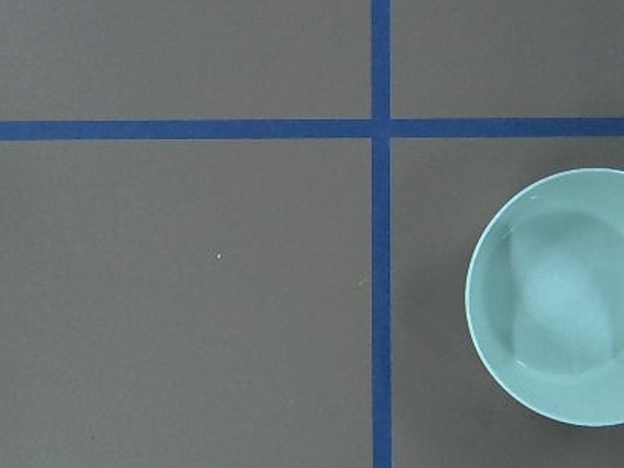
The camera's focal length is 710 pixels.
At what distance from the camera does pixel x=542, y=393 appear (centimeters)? ~36.3 centimeters
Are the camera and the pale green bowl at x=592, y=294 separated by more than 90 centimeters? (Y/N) N
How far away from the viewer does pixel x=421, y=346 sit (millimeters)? ~378 millimeters
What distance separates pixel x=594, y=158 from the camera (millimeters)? ~379 millimeters
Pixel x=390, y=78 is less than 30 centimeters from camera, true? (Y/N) N
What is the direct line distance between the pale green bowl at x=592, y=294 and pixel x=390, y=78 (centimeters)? ~15.8 centimeters
